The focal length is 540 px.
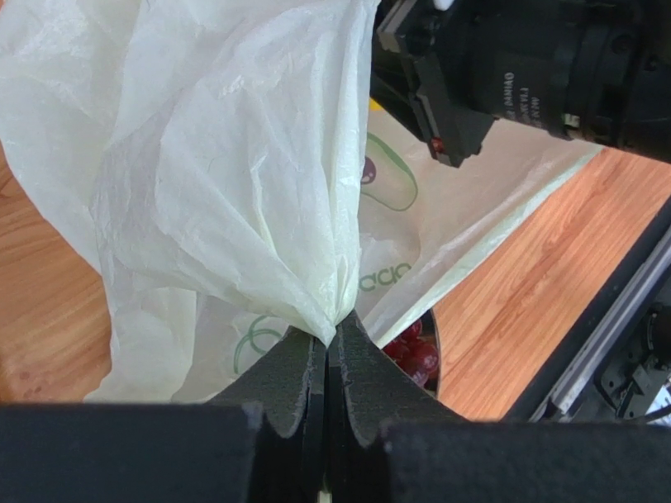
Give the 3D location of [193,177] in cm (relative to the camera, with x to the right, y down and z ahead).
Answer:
(-3.1, -1.6, 11.7)

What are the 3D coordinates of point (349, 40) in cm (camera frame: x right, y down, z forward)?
(0.3, -4.8, 12.0)

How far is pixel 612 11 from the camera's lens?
0.163m

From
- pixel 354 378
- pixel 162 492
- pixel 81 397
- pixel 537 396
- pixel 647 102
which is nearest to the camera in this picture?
pixel 162 492

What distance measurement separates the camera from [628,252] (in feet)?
1.847

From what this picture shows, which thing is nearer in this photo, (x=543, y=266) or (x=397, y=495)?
(x=397, y=495)

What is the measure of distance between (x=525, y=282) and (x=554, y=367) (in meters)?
0.087

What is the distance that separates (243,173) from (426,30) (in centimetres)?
9.3

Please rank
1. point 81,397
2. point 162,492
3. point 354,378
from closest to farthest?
point 162,492 < point 354,378 < point 81,397

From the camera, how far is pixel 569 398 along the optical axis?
0.500 metres

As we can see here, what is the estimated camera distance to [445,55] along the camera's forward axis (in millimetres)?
180

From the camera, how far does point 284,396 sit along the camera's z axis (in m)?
0.082

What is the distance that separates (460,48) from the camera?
7.25 inches

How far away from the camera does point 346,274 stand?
115 mm

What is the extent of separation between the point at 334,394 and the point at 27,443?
6.0 centimetres

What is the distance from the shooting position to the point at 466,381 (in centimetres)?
45.4

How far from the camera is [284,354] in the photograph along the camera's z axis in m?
0.103

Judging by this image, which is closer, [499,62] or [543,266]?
[499,62]

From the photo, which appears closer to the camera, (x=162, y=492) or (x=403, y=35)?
(x=162, y=492)

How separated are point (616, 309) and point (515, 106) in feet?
1.419

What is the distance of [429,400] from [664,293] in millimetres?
585

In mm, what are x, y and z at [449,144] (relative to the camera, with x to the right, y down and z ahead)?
(47, -44, 220)

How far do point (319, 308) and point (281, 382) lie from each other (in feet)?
0.086
